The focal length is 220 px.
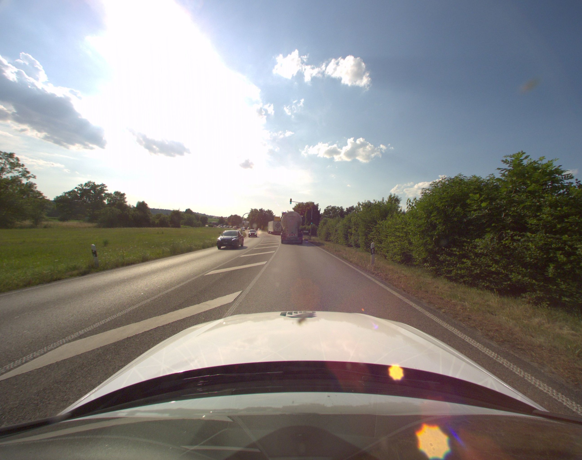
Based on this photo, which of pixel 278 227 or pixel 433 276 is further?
pixel 278 227

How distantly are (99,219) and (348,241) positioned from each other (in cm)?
6833

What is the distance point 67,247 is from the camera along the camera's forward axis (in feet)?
49.2

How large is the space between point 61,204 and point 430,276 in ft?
337

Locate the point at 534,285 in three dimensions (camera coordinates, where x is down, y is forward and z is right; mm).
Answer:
(1231, 4811, 5290)

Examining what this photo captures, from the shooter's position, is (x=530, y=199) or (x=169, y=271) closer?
(x=530, y=199)

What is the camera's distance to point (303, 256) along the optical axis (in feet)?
42.8

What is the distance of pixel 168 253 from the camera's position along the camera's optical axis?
1407 centimetres

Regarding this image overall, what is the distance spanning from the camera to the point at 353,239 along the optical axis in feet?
62.7

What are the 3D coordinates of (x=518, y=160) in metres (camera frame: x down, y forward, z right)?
(-1.59, 5.16, 5.30)

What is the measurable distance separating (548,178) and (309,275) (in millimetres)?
6645

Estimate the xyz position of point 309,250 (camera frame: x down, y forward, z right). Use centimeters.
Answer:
(168, 1736, 112)

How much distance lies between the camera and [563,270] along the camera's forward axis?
4339 millimetres

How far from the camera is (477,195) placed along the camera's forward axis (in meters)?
7.25

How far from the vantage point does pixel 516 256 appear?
508cm

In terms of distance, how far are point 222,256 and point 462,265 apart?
1128 cm

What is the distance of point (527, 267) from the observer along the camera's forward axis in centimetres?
485

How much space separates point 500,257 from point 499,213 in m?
1.08

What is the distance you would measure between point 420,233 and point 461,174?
239 centimetres

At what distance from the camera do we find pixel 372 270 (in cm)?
785

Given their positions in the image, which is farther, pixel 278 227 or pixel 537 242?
pixel 278 227

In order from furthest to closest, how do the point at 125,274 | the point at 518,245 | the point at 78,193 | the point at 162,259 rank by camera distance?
the point at 78,193, the point at 162,259, the point at 125,274, the point at 518,245

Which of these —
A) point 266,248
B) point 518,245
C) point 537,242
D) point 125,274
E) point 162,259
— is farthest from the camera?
point 266,248
